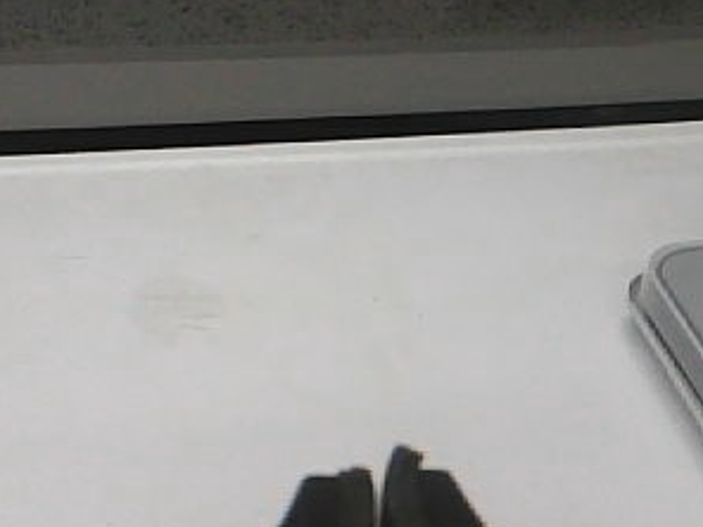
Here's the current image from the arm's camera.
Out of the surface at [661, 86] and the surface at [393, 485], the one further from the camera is the surface at [661, 86].
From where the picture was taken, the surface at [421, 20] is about 0.572 m away.
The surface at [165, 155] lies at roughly 0.593 m from the camera.
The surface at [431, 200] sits 0.568 m from the camera.
